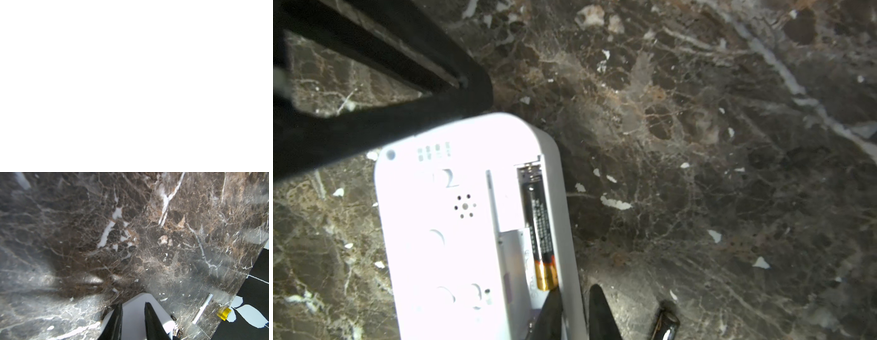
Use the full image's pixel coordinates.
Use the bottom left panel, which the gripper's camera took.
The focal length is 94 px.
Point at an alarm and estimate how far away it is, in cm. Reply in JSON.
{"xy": [133, 317], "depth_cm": 9.7}
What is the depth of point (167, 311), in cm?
18.3
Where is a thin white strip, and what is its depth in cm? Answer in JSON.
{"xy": [202, 308], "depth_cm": 27.1}
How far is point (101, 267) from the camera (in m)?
0.09
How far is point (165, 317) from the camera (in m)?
0.10
